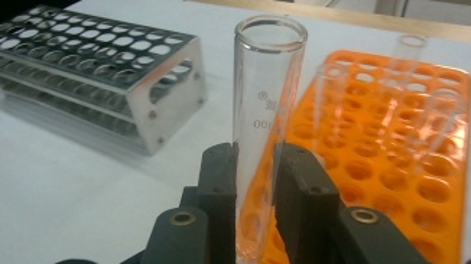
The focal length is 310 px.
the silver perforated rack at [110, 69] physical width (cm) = 11.0
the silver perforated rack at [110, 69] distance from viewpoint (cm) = 26.9
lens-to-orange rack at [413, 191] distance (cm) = 18.9
